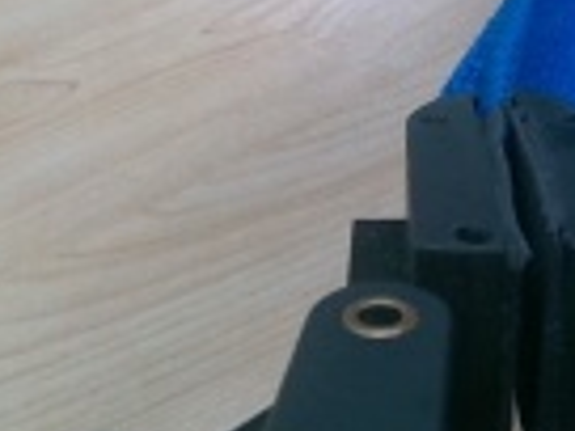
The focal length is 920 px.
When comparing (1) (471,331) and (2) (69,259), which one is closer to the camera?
(1) (471,331)

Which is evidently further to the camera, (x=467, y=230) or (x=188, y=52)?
(x=188, y=52)

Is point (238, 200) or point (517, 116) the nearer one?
point (517, 116)

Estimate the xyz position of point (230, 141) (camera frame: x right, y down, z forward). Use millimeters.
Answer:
(-14, -20, 241)

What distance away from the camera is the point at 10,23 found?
0.27m

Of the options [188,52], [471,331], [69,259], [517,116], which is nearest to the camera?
[471,331]

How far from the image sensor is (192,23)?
10.53 inches

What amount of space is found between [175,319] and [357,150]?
0.206 feet

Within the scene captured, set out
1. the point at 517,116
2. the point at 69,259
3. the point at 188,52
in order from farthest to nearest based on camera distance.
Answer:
the point at 188,52, the point at 69,259, the point at 517,116

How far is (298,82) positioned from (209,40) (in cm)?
3.1

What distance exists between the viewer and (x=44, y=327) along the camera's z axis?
215mm

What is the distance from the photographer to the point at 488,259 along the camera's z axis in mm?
78

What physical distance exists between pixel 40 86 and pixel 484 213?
7.74 inches

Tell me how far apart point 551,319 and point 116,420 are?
0.14m

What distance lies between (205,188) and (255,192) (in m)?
0.01

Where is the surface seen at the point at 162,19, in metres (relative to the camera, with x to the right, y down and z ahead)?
(-0.036, -0.058, 0.270)

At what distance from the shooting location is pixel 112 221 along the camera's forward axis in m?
0.23

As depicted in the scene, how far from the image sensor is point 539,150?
0.09 metres

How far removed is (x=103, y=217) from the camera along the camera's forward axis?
231 millimetres

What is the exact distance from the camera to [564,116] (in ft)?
0.33

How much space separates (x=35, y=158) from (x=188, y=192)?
0.135ft

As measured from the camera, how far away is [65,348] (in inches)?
8.32

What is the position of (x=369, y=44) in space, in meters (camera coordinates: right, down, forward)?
(0.024, -0.049, 0.258)
